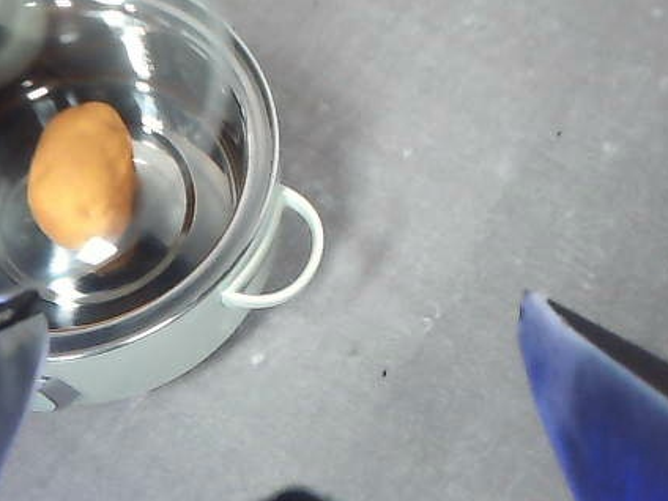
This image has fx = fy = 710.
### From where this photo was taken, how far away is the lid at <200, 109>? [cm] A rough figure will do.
The depth is 45 cm.

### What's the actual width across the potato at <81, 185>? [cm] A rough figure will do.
Somewhere near 6 cm.

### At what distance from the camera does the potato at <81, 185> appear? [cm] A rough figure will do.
Depth: 41 cm.

